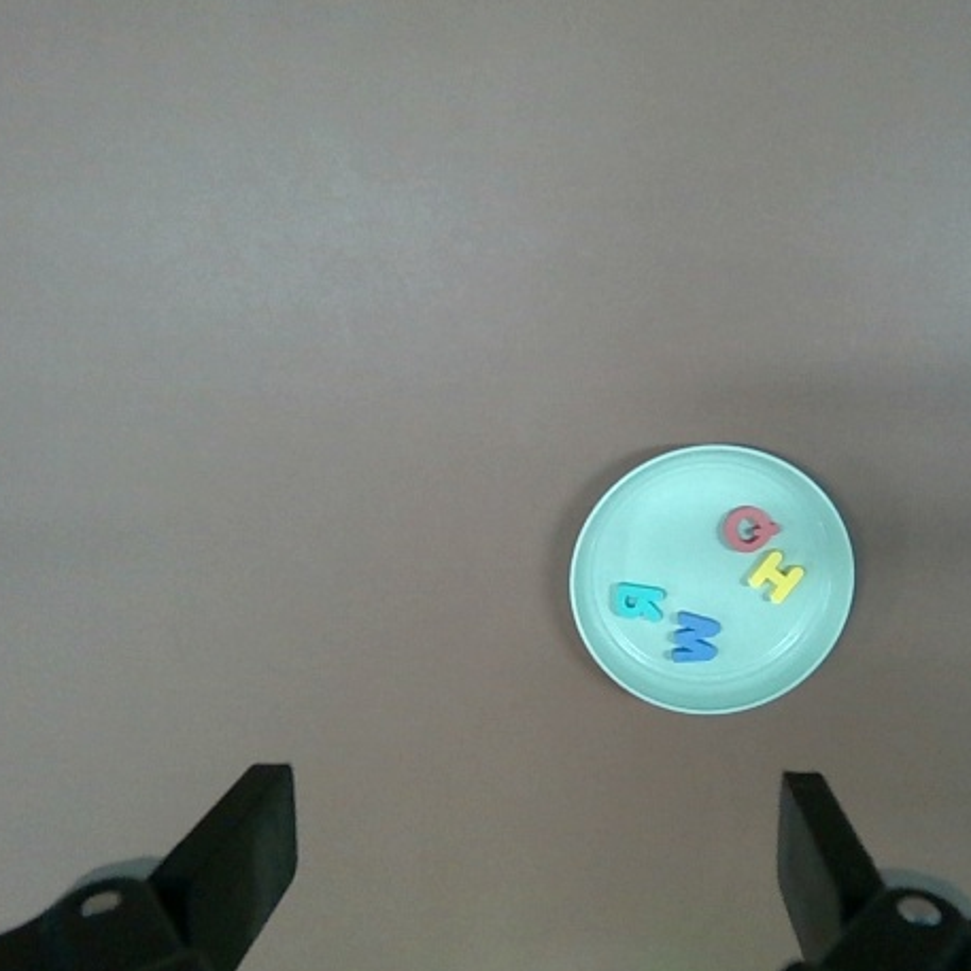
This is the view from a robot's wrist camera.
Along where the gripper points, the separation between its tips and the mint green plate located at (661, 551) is 17.1 inches.
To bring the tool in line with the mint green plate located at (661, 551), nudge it right.
